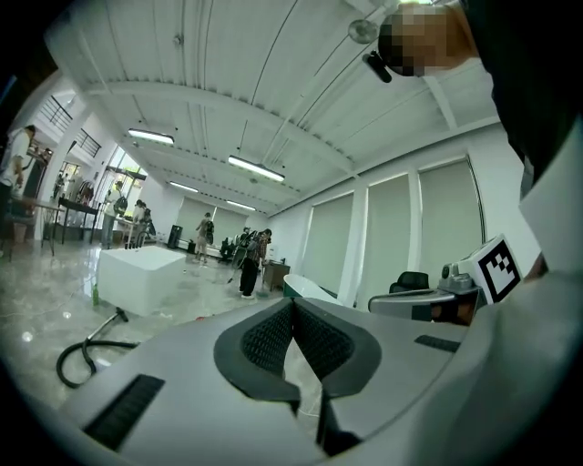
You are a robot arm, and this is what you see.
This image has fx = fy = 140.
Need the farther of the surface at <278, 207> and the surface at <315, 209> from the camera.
The surface at <278, 207>

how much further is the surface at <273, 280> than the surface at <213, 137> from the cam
1.36 m

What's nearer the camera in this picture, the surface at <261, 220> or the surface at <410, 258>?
The surface at <410, 258>

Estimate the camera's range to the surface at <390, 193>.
1.89 m

